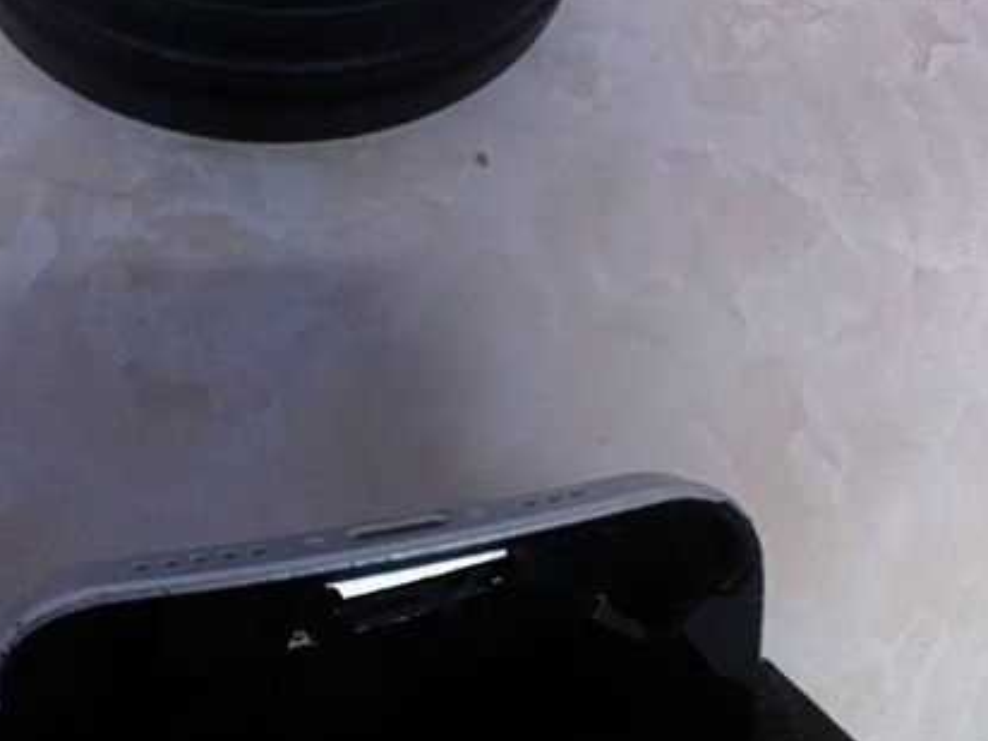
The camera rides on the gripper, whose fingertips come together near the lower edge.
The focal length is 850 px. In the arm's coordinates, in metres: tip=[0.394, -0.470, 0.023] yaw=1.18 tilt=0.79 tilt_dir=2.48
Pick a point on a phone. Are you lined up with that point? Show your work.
Phone: pixel (511, 682)
Spot straight below the gripper: (432, 713)
Gap right in the picture: about -0.003 m
Gap up in the picture: about 0.009 m
Picture right, in the arm's axes = (cos(yaw), sin(yaw)) = (cos(1.18), sin(1.18)) = (0.381, 0.925)
Picture up, in the arm's axes = (-sin(yaw), cos(yaw)) = (-0.925, 0.381)
Move = gap right * picture right + gap up * picture up = -0.003 * (0.381, 0.925) + 0.009 * (-0.925, 0.381) = (-0.009, 0.001) m
Target = tip + move = (0.394, -0.470) + (-0.009, 0.001) = (0.385, -0.469) m
Distance to move = sqrt((-0.009)^2 + 0.001^2) = 0.009 m
Lined up (within 0.02 m)? 0.009 < 0.02, so yes
